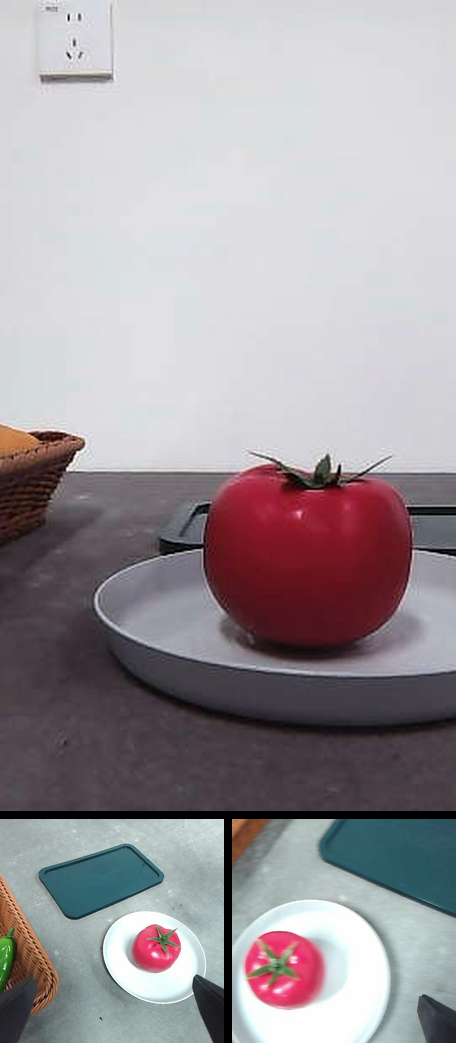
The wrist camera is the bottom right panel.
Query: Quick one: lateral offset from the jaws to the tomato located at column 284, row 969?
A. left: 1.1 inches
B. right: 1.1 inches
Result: A. left: 1.1 inches
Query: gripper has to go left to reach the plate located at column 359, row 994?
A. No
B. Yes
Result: A. No
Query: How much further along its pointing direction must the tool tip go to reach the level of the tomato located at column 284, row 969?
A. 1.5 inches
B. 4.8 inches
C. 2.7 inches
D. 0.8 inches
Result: B. 4.8 inches
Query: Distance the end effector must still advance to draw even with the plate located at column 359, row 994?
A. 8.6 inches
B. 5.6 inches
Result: B. 5.6 inches
